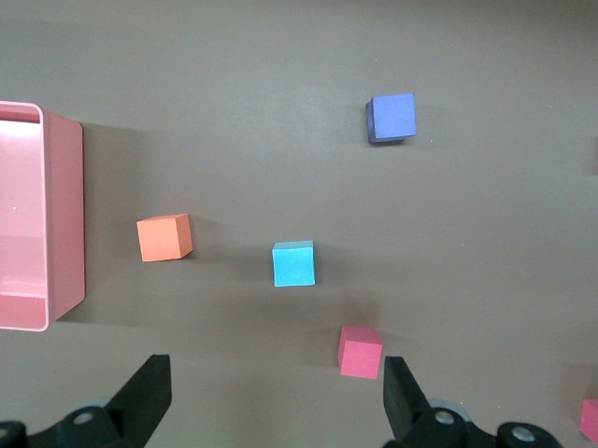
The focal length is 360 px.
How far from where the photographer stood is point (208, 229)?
1.976 feet

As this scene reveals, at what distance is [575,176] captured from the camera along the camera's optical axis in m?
0.577

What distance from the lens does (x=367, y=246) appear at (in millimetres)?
601

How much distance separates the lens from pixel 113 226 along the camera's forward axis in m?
0.605

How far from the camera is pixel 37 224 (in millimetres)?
604

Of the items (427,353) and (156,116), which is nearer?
(156,116)

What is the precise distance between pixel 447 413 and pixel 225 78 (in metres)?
0.566

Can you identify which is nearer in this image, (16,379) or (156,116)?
(156,116)

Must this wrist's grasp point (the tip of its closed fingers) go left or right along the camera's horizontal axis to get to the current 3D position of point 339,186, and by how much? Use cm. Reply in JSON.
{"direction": "right", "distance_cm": 7.1}

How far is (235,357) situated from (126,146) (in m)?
0.403

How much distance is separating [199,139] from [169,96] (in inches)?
3.19

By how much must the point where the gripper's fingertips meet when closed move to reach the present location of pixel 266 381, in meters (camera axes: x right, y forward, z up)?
(-0.052, 0.477, -0.210)

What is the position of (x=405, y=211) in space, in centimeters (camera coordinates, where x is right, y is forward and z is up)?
(17.0, 59.1, 2.7)

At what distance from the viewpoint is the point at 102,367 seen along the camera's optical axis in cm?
64.4

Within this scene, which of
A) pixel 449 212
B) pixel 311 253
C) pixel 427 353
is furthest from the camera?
pixel 427 353

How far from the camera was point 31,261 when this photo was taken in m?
0.615

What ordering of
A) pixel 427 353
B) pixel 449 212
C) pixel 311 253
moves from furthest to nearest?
pixel 427 353 > pixel 449 212 > pixel 311 253

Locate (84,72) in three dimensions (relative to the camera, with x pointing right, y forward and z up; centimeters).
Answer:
(-34.4, 56.8, 24.7)

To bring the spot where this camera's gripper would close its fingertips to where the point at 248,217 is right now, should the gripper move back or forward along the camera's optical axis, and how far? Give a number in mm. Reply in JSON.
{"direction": "forward", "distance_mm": 433}

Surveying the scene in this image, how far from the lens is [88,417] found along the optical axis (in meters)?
0.102

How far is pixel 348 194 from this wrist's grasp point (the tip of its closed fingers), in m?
0.449

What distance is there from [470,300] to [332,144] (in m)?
0.351

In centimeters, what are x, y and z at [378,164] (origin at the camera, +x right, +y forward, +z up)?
(12.3, 58.1, 10.2)

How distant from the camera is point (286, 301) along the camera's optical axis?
61.9 centimetres

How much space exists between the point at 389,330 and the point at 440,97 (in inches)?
15.43

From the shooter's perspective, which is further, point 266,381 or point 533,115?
point 266,381

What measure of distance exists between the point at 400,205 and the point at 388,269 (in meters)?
0.108
